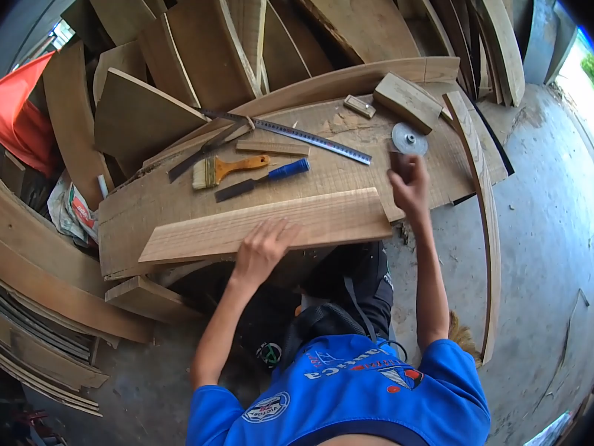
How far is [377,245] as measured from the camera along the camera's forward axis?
588 mm

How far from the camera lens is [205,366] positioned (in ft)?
0.974

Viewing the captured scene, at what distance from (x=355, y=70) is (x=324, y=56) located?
131mm

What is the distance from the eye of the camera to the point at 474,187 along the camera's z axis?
0.444m

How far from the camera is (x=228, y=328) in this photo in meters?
0.338

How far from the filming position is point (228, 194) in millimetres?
489

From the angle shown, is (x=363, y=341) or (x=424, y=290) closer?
(x=424, y=290)

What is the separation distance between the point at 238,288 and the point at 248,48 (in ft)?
1.772

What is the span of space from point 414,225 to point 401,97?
33.6 cm

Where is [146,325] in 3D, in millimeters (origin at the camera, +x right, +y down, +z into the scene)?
(-604, 412, 708)

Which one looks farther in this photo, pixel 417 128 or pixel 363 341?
pixel 417 128

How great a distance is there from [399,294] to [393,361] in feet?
1.493

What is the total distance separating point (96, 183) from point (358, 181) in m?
0.875

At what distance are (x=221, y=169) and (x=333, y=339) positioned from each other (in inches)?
17.09

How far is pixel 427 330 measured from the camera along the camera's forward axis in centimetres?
30.2

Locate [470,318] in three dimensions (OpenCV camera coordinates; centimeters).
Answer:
(63.0, 33.6, 59.2)

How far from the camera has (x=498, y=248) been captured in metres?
0.444

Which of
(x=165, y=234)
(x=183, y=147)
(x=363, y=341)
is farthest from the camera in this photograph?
(x=183, y=147)

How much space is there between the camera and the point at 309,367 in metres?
0.309

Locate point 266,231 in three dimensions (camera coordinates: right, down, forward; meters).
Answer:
(-0.053, 0.014, 0.391)

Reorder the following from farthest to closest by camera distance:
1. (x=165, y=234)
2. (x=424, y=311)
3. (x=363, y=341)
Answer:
(x=165, y=234) > (x=363, y=341) > (x=424, y=311)

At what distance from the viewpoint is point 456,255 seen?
67.0 cm

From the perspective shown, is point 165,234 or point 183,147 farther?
point 183,147
